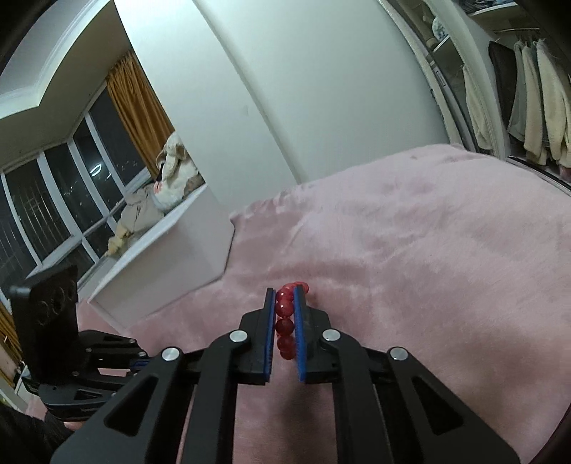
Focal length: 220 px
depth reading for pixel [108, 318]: 30 cm
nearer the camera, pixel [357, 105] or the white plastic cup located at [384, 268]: can't see any white plastic cup
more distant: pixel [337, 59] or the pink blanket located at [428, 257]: pixel [337, 59]
